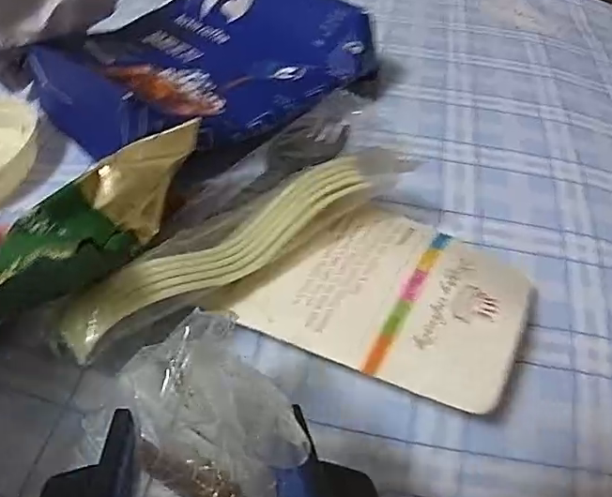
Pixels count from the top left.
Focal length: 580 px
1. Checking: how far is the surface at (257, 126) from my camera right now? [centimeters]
24.0 cm
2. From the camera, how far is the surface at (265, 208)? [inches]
7.3 in
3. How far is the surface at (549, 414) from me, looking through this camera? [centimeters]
16.2 cm
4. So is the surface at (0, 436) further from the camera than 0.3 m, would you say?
no
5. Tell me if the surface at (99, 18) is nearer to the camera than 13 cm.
no
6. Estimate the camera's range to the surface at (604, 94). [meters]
0.305 m
